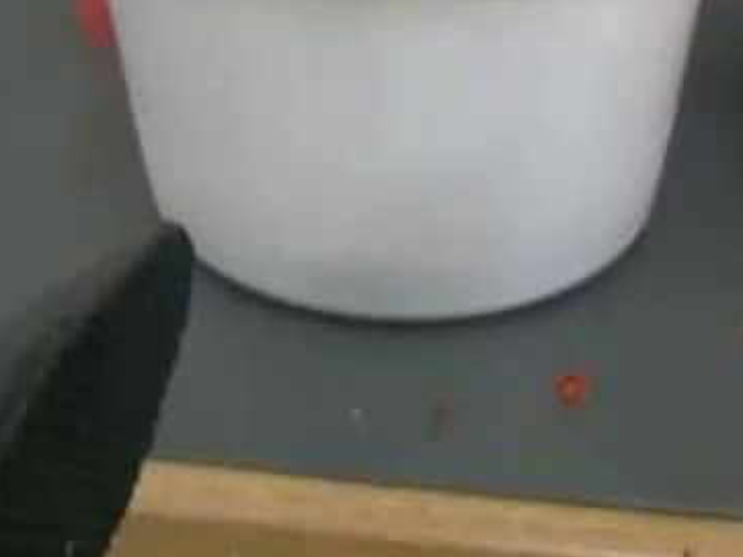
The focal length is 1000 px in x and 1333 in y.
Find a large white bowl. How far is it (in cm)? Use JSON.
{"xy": [407, 7], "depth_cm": 25.7}
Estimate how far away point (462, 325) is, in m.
0.31
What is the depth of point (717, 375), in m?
0.30
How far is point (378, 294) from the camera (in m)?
0.30
